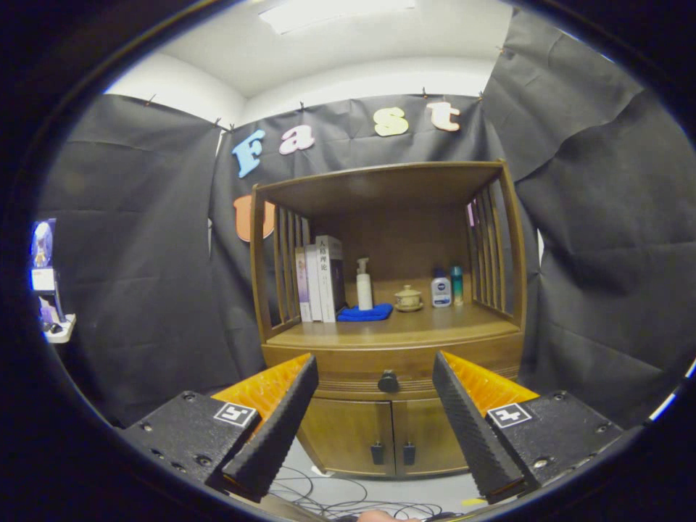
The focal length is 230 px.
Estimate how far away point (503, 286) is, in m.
0.48
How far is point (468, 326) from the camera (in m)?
0.47
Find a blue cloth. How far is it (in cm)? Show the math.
Position in the image: (378, 312)
Opposite edges: (337, 317), (391, 310)
Apparent size = √((391 − 337)² + (317 − 310)²) = 54 px
Actual size ≈ 15.3 cm
Depth = focal length × actual size / apparent size = 230 × 15.3 / 54 = 65.2 cm
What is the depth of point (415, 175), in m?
0.47
